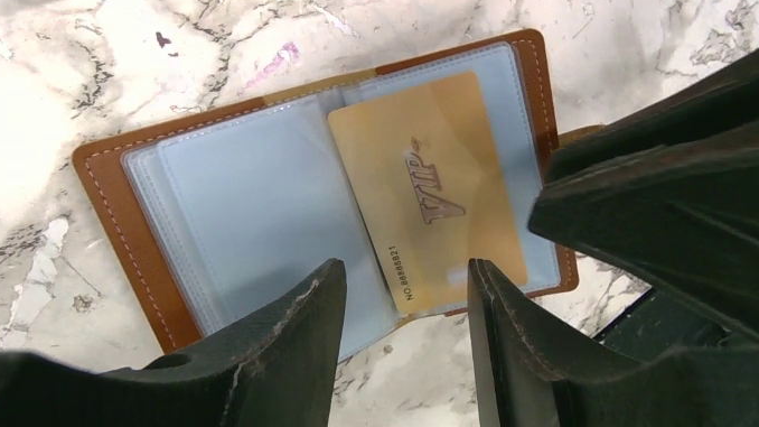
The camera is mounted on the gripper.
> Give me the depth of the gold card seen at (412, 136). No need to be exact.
169 mm
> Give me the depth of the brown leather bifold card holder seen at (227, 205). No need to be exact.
153 mm
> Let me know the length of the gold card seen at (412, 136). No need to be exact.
83 mm
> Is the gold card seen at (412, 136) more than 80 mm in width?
no
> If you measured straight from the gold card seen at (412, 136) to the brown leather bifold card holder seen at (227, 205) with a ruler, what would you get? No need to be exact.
65 mm
